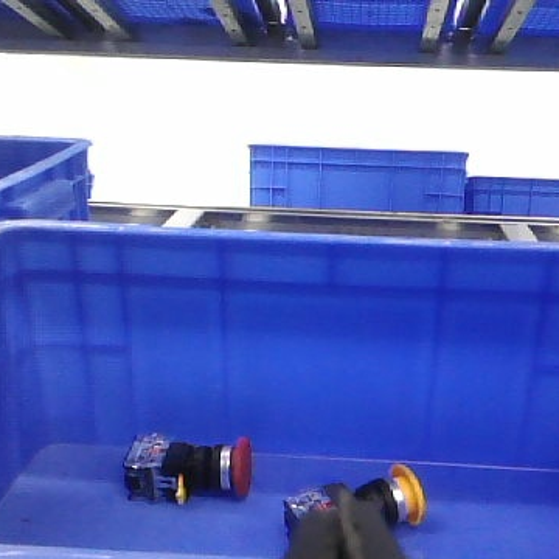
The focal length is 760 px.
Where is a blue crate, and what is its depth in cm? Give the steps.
Position in the image: (291, 177)
Edges: (252, 175), (463, 183)
Size in pixels = sqrt((463 - 252)^2 + (183 - 175)^2) = 211 px
Actual size ≈ 41.3 cm
Distance = focal length * actual size / size in pixels = 760 * 41.3 / 211 = 148.8 cm
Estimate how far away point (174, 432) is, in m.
0.533
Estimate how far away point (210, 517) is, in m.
0.475
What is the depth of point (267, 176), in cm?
150.7
